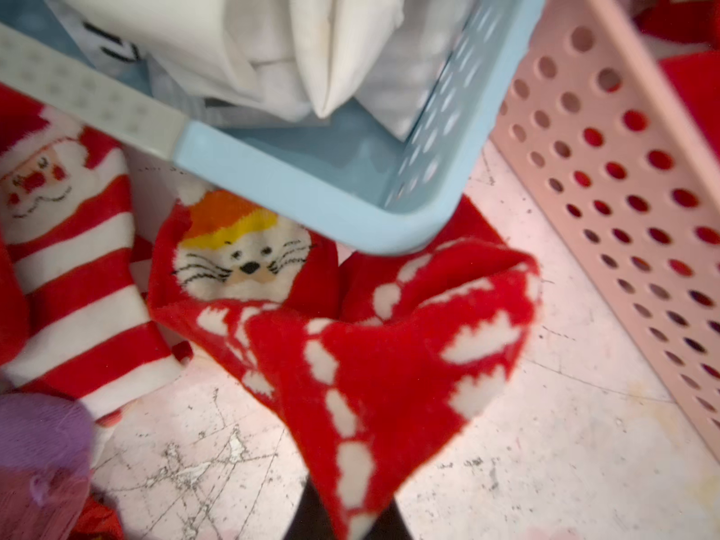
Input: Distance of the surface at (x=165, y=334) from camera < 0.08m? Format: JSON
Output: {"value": false}
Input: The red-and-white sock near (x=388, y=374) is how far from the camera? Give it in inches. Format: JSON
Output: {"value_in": 2.4}
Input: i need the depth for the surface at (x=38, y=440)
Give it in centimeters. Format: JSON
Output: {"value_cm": 11.0}
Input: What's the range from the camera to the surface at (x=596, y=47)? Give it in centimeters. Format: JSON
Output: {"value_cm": 9.2}
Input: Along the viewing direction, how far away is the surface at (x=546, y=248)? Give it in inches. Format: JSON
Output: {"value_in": 6.9}
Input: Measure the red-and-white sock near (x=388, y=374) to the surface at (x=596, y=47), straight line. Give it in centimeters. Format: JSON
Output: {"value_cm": 10.9}
